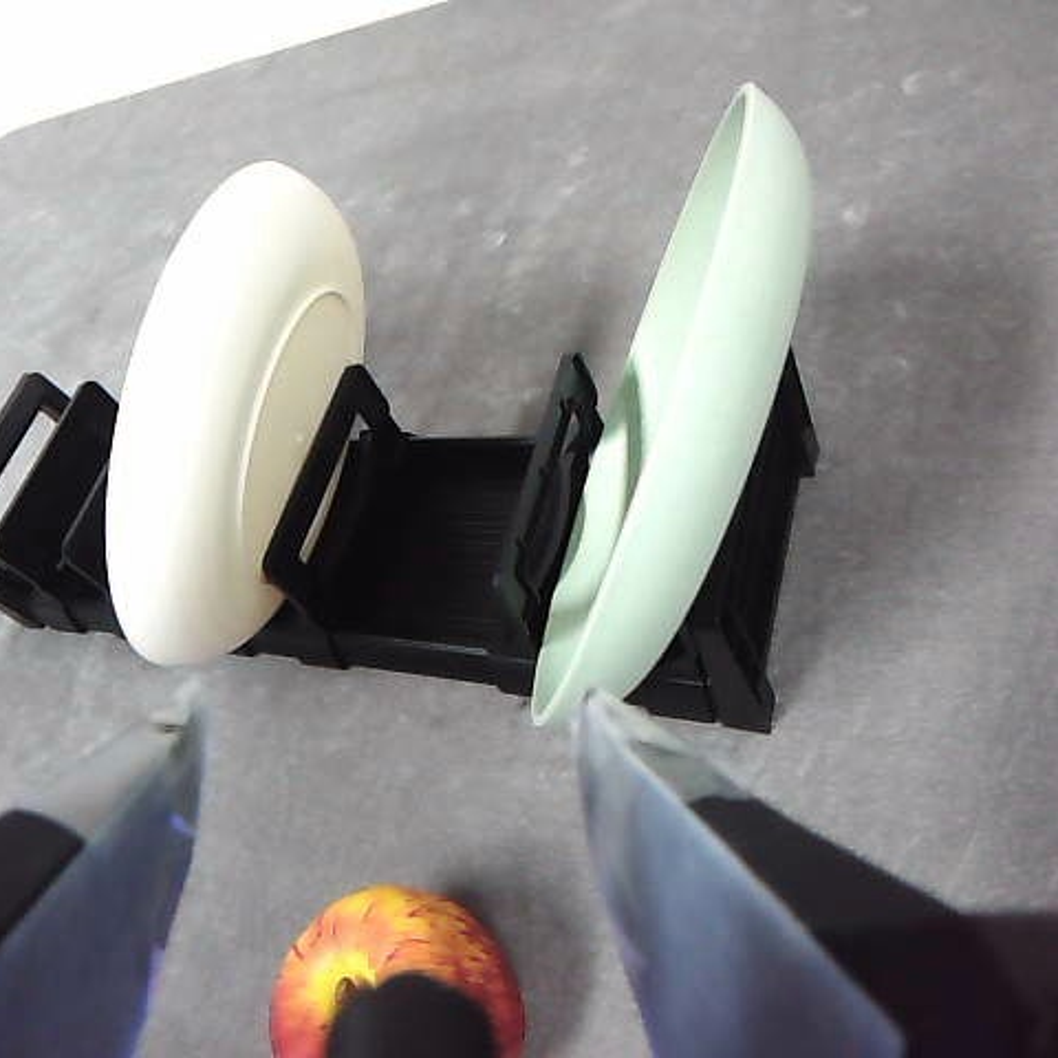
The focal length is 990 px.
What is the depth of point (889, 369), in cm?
39.2
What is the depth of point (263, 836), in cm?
40.8
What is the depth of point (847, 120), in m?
0.476
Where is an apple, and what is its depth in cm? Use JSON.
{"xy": [380, 935], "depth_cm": 29.2}
